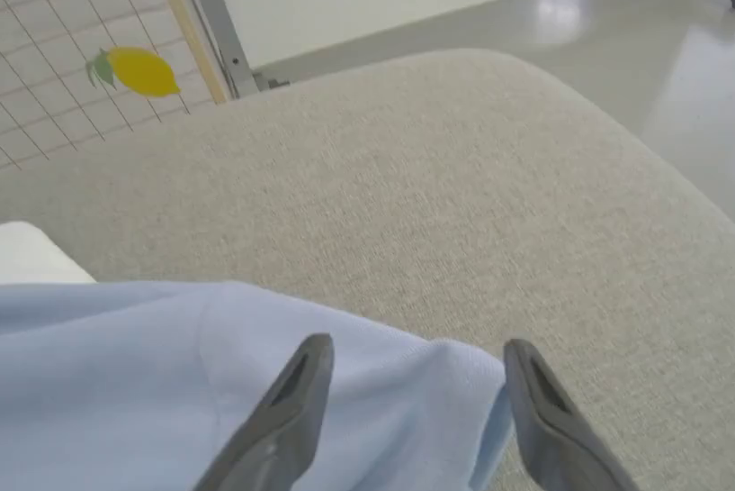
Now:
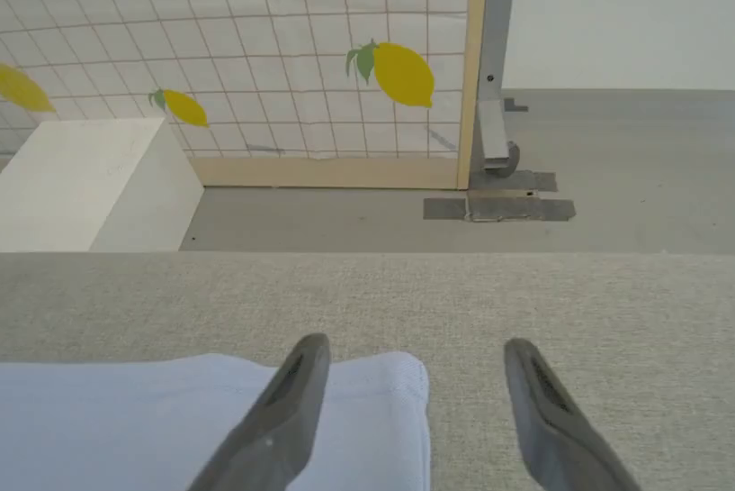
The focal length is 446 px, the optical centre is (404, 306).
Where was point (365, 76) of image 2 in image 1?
[110, 82]
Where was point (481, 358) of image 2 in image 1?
[136, 155]
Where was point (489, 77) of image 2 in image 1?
[234, 60]
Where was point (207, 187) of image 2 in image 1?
hidden
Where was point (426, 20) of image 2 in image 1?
[139, 18]
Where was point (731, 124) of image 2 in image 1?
[448, 45]
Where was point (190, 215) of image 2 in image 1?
hidden
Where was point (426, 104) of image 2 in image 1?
[175, 91]
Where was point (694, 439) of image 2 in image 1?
[264, 143]
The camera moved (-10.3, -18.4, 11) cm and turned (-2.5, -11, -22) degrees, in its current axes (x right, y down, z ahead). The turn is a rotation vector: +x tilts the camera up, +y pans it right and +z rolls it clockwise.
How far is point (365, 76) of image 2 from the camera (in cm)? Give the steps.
Same point in image 1: (110, 82)
Lens distortion: too large to triangulate
Depth by eye ≈ 60.4 cm
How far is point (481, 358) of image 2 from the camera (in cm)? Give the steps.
Same point in image 1: (136, 155)
Lens distortion: small
With the camera's turn undone = (136, 155) rotated by (2.5, 11, 22) degrees = (308, 77)
Parallax in y = 77 − 358 = -281 px
Pixels from centre = 77 − 306 = -229 px
Depth = (focal length × move down − pixels from centre × move ahead) / parallax = (446 × (-18.4) − (-229) × 11) / (-281) = (-8206.4 − (-2519)) / (-281) = -5687.4 / (-281) = 20.2 cm
